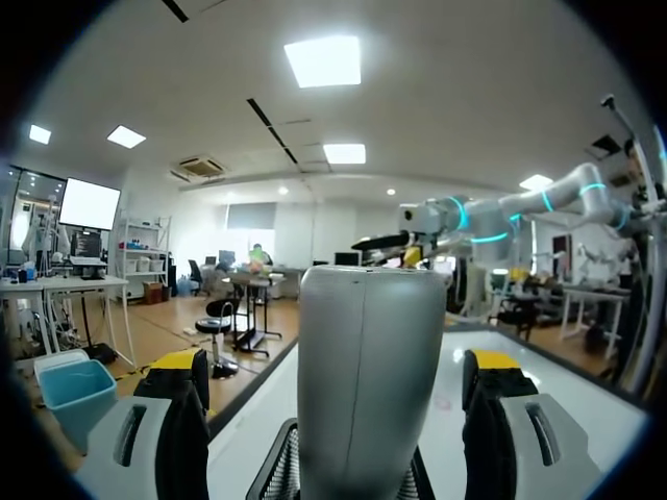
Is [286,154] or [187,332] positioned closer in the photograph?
[187,332]

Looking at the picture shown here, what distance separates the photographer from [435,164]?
10.349 ft

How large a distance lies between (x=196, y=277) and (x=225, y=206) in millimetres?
1989

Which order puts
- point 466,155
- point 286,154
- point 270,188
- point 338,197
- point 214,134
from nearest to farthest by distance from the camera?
point 214,134
point 466,155
point 286,154
point 270,188
point 338,197

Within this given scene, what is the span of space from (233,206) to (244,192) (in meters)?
0.668

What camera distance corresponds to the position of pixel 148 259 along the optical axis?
3.092 meters

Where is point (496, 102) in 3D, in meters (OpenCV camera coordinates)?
(1.639, -1.611, 1.405)

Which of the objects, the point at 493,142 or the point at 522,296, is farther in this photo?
the point at 493,142

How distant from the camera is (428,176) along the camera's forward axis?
364.7 centimetres

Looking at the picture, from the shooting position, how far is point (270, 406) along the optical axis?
239 mm

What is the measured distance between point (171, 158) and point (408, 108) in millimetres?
3739

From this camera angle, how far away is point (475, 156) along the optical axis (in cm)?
262.8

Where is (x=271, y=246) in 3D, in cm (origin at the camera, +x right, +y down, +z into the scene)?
(-149.2, -25.1, 476.1)

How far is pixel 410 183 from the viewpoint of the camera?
153.71 inches

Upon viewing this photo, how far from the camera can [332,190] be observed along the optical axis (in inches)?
175.89

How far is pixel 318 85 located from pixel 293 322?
3.183m

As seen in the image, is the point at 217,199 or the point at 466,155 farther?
the point at 217,199

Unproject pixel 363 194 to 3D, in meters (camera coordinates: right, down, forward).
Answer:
(0.532, -1.372, 4.630)

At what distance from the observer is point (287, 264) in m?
4.726

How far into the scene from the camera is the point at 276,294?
4.790m

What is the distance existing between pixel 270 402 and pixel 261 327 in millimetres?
2800

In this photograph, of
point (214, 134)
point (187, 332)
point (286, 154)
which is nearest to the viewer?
point (187, 332)

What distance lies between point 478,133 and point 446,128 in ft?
1.513
